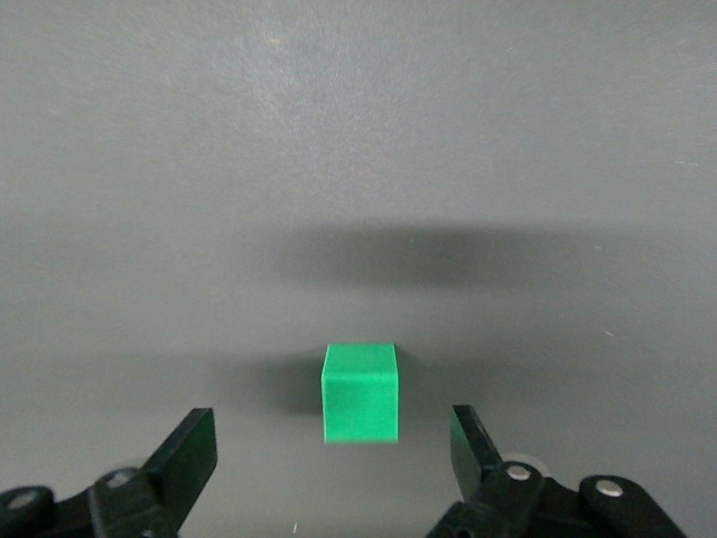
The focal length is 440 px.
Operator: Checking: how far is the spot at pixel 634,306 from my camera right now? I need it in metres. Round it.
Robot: 0.22 m.
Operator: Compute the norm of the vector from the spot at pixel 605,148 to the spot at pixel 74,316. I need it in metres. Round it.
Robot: 0.27 m.
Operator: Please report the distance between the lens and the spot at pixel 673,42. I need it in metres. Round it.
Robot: 0.19 m.
